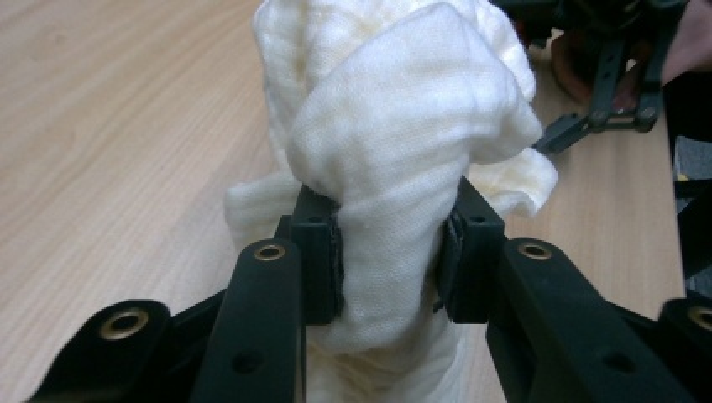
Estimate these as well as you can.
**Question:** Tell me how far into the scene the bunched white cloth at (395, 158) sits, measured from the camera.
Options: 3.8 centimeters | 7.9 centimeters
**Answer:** 7.9 centimeters

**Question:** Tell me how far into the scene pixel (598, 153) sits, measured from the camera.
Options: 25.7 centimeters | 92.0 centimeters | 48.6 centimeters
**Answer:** 25.7 centimeters

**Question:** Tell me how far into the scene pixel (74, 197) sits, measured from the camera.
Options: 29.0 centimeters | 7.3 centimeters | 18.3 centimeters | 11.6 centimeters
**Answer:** 18.3 centimeters

